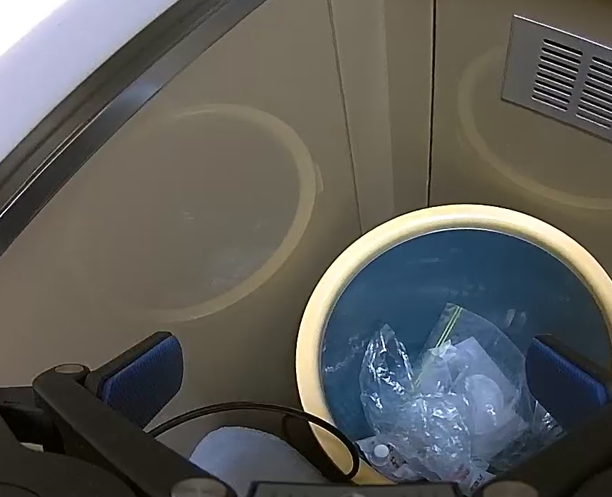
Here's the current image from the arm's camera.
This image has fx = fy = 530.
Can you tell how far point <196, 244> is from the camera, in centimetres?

32.8 centimetres.

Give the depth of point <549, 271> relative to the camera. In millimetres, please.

470 millimetres.

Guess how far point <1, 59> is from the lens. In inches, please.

6.3 inches.

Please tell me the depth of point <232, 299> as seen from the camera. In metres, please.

0.391 metres.

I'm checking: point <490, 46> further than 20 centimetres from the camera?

Yes.

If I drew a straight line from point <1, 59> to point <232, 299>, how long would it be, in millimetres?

260 millimetres.

